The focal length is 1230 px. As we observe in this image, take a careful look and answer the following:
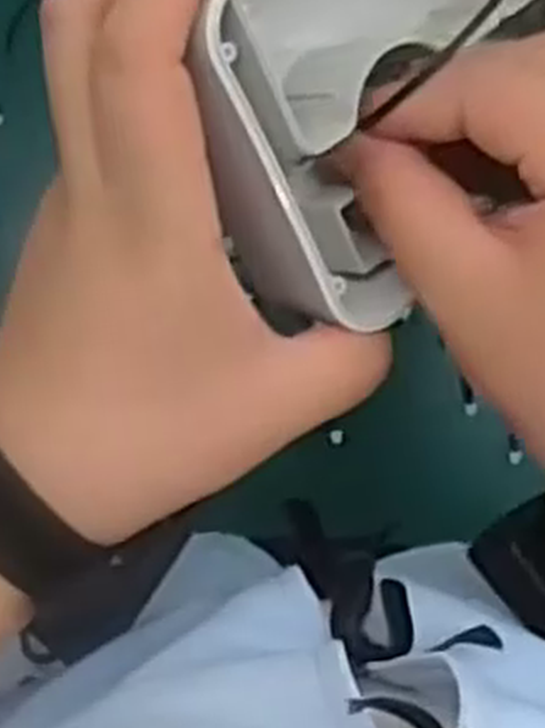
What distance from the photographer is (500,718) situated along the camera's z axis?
0.27 metres

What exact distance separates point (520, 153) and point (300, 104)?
0.06 meters

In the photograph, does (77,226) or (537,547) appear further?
(537,547)

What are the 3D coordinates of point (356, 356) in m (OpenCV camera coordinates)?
(0.022, -0.002, 0.331)

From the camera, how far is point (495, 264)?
0.30m

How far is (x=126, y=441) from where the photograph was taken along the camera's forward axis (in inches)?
12.01

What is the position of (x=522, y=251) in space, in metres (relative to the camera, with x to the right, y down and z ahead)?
(0.058, -0.026, 0.301)

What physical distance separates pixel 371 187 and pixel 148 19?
0.251ft

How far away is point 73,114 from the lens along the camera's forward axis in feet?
0.99

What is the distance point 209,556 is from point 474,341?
0.17 m

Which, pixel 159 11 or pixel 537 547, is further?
pixel 537 547

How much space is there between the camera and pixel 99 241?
0.30 metres

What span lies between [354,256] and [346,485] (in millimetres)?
276

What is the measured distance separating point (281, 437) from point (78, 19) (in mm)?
116

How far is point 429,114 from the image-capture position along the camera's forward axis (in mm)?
315

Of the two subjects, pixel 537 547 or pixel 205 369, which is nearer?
pixel 205 369

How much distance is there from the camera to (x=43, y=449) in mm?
307

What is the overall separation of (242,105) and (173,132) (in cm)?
2.0

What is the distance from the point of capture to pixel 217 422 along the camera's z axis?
0.32m

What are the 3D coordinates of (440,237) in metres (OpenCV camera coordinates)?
(0.041, -0.031, 0.313)

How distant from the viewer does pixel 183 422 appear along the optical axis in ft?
1.01
